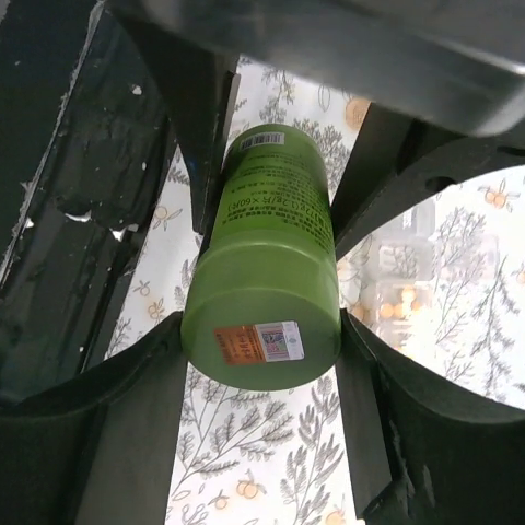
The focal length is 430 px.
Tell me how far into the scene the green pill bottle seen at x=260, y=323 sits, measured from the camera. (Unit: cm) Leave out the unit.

12.4

